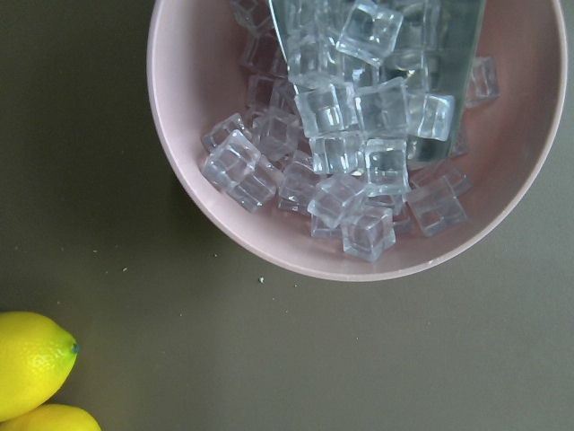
What's the camera depth reading for the surface at <146, 39>? 28.6 cm
What's the camera depth reading for the surface at <177, 131>? 21.2 cm
What's the camera depth reading for the surface at <372, 260>? 22.3 cm
What's the camera depth reading for the surface at <351, 146>? 21.3 cm
What's the camera depth reading for the surface at <317, 357>? 31.5 cm
What's the camera depth reading for the surface at <101, 40>? 28.6 cm
Has the surface at <91, 393> got more than 10 cm of space between it and the camera? Yes or no? yes
